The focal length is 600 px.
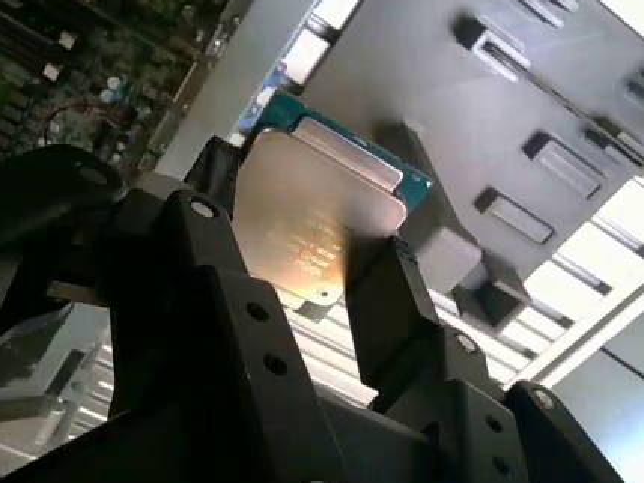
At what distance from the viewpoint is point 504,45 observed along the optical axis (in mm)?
335

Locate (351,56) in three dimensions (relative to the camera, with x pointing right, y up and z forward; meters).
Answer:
(0.017, 0.111, 0.357)

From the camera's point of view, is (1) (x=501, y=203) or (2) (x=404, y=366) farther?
(1) (x=501, y=203)

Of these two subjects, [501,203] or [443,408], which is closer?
[443,408]

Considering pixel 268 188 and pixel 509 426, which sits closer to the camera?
pixel 509 426

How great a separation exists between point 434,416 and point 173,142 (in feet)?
0.459

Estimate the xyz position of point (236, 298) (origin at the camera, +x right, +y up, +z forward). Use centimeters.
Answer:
(-1.2, -0.8, 8.6)

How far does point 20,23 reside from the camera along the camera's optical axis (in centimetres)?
31.0

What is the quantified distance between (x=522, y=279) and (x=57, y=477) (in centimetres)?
42.8

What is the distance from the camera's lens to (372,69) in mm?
362

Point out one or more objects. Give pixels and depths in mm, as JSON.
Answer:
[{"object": "plate", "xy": [528, 74], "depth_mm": 367}, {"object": "cpu", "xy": [312, 226], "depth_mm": 145}]

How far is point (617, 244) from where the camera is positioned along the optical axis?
1.469 ft

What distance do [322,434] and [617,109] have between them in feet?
1.239

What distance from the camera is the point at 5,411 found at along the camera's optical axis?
0.282 m

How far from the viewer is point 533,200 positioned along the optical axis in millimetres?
414

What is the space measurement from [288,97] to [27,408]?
232mm

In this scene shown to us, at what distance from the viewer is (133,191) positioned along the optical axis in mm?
114

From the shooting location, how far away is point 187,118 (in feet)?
0.648
